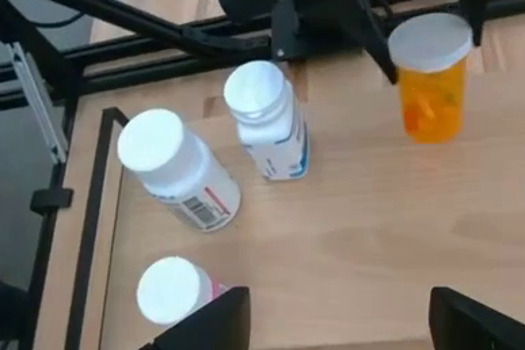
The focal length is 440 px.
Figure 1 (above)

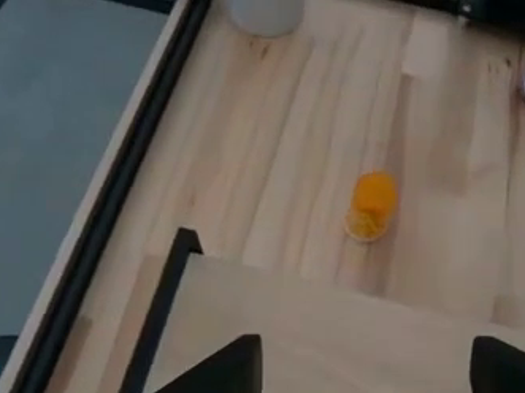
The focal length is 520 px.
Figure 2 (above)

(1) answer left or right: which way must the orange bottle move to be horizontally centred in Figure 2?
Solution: Left
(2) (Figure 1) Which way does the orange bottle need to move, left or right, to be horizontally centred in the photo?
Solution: Left
